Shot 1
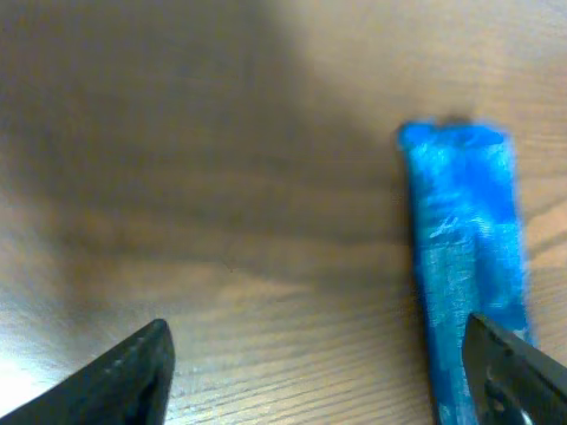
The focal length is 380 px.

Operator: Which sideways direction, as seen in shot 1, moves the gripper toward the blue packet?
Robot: right
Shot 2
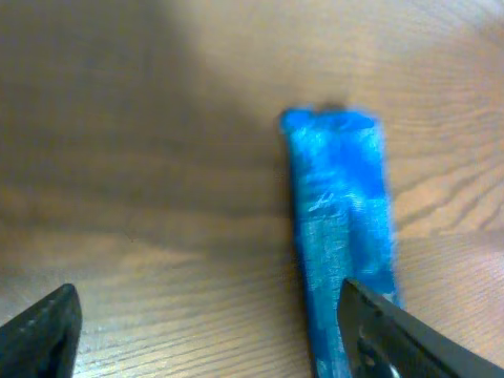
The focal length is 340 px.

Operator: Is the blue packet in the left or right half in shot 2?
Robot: right
